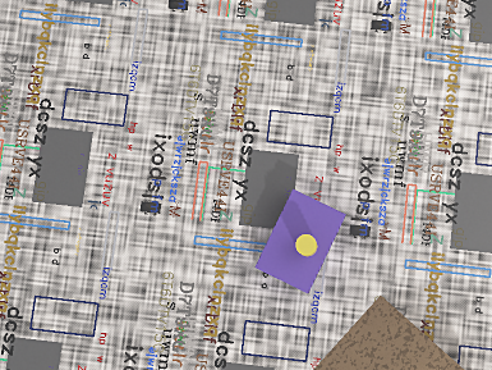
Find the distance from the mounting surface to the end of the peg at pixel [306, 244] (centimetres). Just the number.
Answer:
3.4
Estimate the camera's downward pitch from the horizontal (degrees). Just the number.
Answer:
82
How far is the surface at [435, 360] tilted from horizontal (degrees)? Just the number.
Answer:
45
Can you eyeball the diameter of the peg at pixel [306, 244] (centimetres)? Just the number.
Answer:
1.6
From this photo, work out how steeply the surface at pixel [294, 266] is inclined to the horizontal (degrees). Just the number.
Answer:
0
